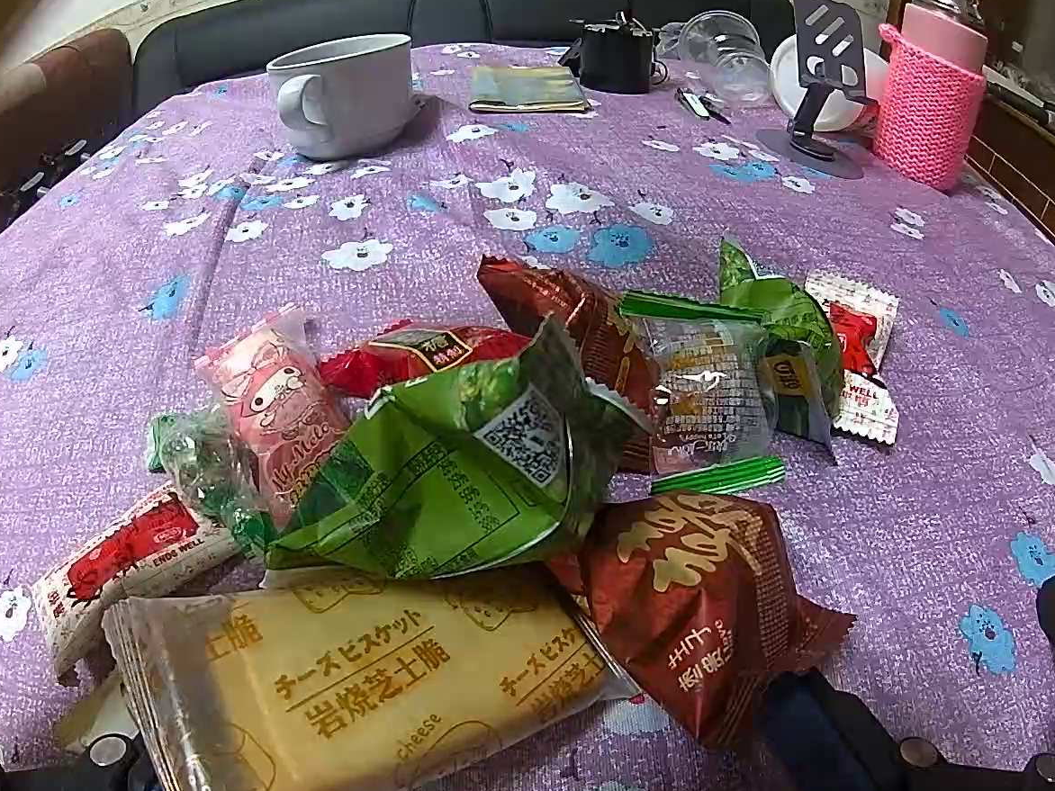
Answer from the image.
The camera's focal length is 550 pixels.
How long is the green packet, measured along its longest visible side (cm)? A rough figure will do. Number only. 7
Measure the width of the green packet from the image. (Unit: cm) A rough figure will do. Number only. 3
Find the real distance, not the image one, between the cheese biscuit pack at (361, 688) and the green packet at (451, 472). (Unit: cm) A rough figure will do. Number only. 4
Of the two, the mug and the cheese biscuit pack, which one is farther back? mug
